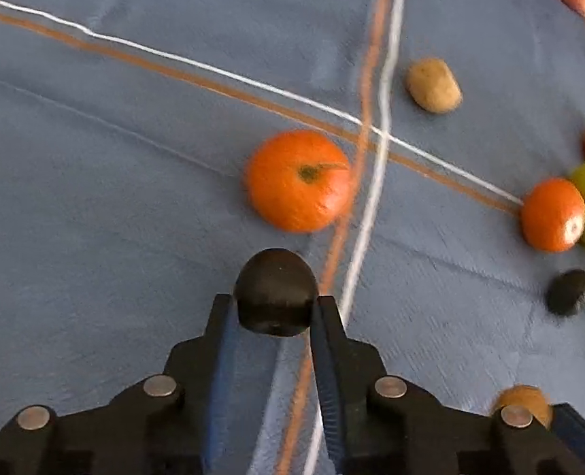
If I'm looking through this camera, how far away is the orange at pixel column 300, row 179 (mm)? 139 mm
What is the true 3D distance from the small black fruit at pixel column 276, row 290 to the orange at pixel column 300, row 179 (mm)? 38 mm
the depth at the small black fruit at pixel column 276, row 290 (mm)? 132 mm
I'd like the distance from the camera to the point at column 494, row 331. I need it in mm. 180 mm
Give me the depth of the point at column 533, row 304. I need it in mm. 190 mm
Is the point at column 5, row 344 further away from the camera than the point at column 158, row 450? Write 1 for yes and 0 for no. 1
